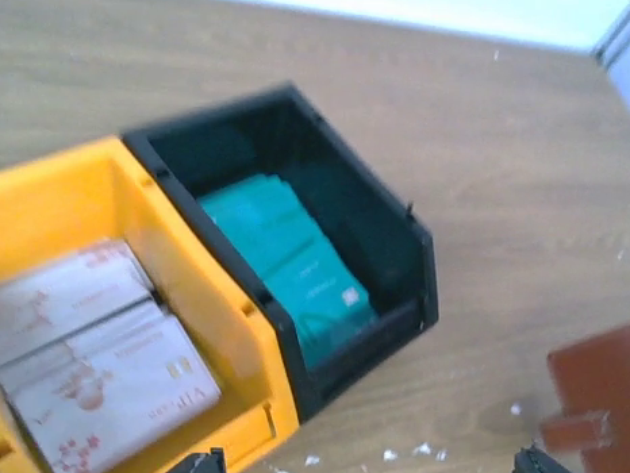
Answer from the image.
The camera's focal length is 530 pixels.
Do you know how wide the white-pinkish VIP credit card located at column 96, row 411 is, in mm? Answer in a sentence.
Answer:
The physical width of the white-pinkish VIP credit card located at column 96, row 411 comes out to 56 millimetres.
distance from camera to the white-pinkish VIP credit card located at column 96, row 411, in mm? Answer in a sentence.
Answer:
The range from the camera to the white-pinkish VIP credit card located at column 96, row 411 is 266 millimetres.
